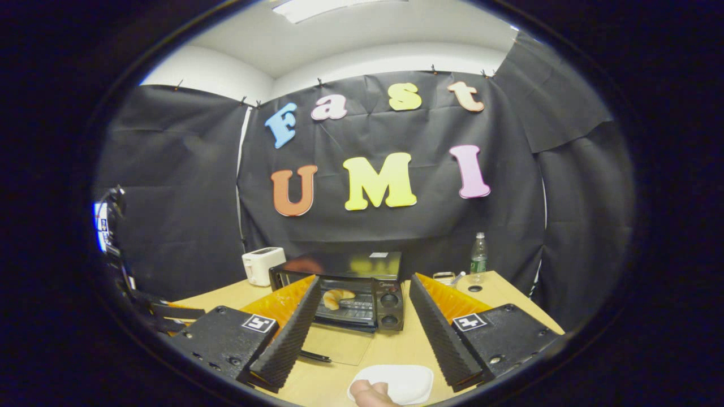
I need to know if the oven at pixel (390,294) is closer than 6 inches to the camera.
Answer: nope
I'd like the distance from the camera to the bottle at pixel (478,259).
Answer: approximately 20.4 inches
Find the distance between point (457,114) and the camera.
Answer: approximately 32.1 inches
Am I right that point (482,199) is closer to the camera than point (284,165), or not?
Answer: yep
